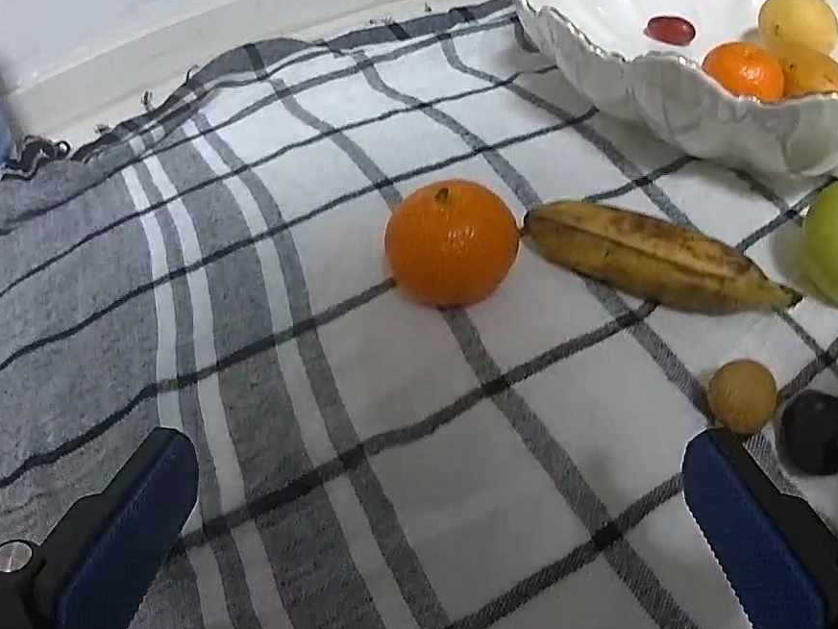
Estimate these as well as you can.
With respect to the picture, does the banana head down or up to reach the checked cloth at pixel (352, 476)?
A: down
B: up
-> A
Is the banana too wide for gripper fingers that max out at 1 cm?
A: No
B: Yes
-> B
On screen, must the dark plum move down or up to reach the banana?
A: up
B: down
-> A
